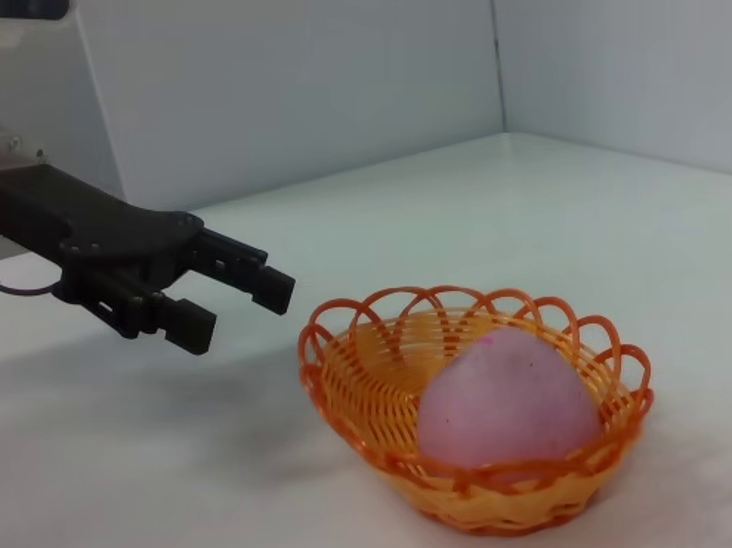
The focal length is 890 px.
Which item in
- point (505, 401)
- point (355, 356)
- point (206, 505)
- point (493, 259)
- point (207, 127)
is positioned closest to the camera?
point (505, 401)

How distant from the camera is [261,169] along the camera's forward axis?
2.772 ft

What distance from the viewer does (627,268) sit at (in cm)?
52.5

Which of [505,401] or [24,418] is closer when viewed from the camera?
[505,401]

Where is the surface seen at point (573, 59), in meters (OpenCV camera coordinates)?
(0.185, -0.192, 0.794)

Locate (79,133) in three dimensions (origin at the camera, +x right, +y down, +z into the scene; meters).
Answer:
(-0.311, -0.153, 0.982)

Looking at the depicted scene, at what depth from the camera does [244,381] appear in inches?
18.26

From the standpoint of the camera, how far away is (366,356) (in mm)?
415

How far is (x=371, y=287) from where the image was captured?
563 mm

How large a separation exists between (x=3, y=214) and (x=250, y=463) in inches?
6.33

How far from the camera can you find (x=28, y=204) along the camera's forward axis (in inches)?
15.97

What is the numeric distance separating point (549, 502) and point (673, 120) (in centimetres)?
48.9

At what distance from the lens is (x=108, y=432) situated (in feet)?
1.431

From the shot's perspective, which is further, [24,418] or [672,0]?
[672,0]

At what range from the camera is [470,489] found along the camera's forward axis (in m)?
0.279

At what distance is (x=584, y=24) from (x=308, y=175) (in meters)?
0.289

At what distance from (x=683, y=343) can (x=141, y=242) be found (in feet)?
0.840

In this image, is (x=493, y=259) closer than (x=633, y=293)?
No

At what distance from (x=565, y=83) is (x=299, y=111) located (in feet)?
0.813

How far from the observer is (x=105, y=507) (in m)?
0.375

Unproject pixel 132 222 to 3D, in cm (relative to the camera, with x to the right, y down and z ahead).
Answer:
(-10.7, -2.4, 41.3)

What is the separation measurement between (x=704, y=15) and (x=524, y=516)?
0.478 meters

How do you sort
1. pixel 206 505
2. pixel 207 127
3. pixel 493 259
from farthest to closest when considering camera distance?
pixel 207 127 → pixel 493 259 → pixel 206 505
